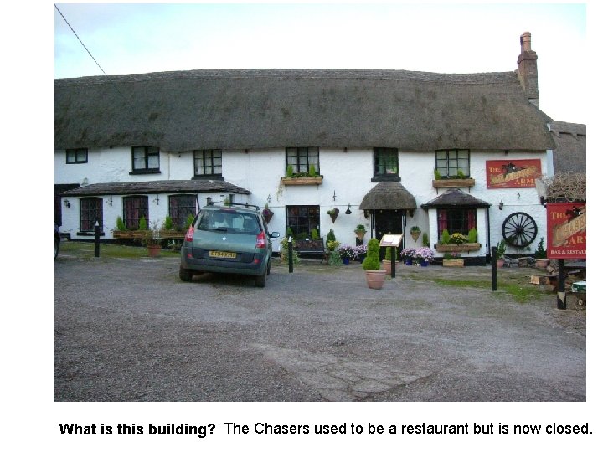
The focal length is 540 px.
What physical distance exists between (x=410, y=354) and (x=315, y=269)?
1148cm

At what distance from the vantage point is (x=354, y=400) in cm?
485

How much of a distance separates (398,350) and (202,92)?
2048 cm

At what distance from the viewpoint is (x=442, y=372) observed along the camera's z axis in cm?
575

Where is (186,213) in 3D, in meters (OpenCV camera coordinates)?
(-4.70, -0.50, 22.14)

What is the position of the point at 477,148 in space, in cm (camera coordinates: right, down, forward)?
(737, -324, 2269)

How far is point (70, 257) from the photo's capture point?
15.9m

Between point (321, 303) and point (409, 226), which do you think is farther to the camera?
point (409, 226)

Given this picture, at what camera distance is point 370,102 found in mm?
23969

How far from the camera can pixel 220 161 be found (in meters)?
23.3

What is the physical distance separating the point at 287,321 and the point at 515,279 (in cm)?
966

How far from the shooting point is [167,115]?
23.8 meters

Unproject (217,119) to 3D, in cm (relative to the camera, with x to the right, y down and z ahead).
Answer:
(-363, -461, 2339)

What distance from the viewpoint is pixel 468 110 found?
78.2 feet

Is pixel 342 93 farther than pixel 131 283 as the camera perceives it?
Yes

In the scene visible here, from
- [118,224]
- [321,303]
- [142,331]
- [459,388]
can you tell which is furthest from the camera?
[118,224]

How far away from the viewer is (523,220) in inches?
897

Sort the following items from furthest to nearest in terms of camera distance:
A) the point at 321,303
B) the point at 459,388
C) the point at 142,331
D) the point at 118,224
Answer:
the point at 118,224 → the point at 321,303 → the point at 142,331 → the point at 459,388

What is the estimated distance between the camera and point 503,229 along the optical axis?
22.7m

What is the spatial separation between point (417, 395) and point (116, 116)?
22.3 meters

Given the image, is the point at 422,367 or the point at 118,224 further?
the point at 118,224

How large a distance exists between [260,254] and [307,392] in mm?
6474

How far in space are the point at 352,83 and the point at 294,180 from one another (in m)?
5.99
